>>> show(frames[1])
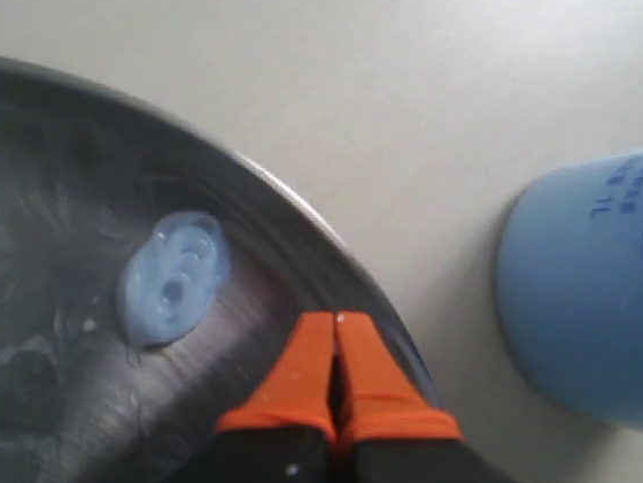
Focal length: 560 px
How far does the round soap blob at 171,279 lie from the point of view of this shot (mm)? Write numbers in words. one hundred forty-eight millimetres
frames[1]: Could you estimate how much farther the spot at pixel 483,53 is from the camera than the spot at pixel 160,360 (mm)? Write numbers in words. forty-six millimetres
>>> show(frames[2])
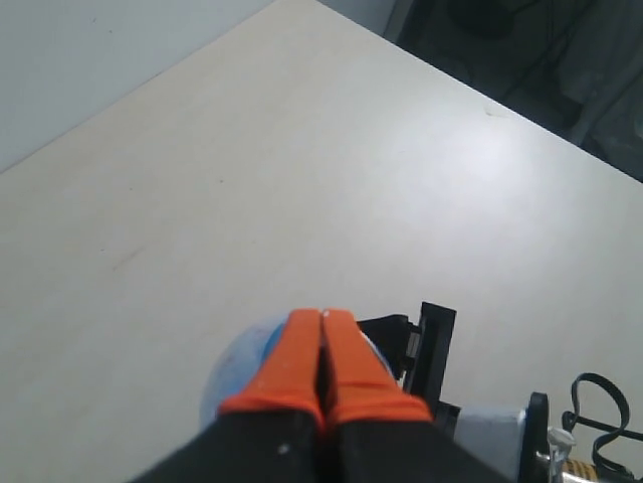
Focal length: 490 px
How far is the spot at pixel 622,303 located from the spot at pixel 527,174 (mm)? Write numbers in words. one hundred sixty-four millimetres
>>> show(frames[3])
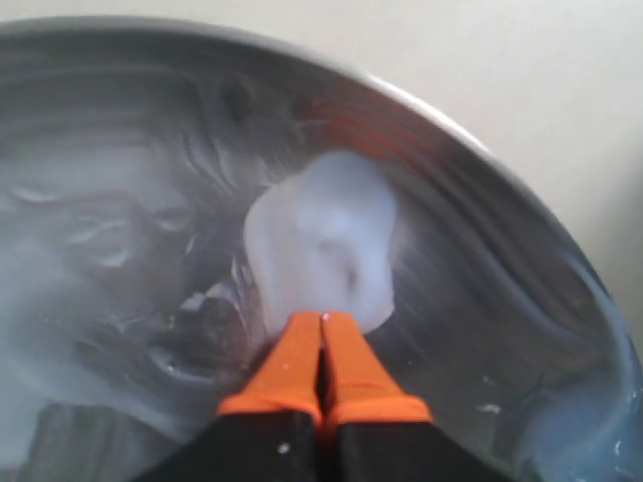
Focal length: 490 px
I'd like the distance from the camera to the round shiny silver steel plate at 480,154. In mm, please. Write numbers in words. one hundred twenty-four millimetres
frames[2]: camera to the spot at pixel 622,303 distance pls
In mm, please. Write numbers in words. four hundred ninety millimetres
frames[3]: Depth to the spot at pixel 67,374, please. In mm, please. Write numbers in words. one hundred eighteen millimetres
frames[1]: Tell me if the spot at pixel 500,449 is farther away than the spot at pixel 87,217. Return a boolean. true
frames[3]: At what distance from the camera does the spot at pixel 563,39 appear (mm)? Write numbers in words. one hundred forty-one millimetres
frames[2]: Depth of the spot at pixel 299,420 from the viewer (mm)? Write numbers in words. seventy-three millimetres
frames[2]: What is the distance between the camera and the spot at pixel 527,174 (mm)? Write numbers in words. five hundred sixty-five millimetres
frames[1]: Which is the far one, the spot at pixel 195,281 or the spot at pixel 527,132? the spot at pixel 527,132
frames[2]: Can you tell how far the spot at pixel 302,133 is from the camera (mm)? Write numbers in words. five hundred twenty-four millimetres
